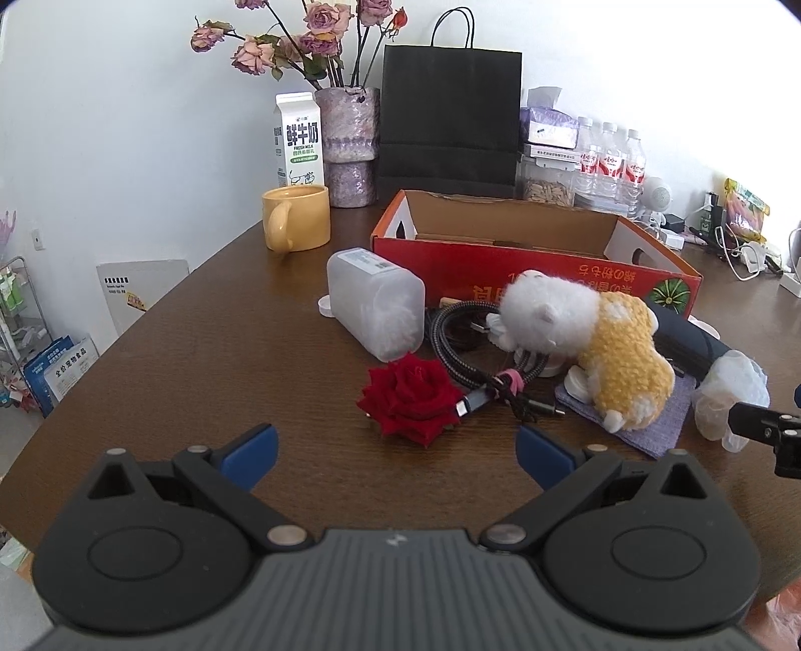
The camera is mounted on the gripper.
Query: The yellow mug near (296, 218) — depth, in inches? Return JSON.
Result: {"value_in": 18.2}
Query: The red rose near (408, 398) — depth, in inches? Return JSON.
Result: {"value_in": 8.2}
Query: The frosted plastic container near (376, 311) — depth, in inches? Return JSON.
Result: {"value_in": 10.2}
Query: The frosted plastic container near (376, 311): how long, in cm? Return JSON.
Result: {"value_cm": 10.1}
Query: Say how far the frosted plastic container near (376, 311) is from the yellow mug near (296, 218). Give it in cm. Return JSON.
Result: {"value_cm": 27.0}
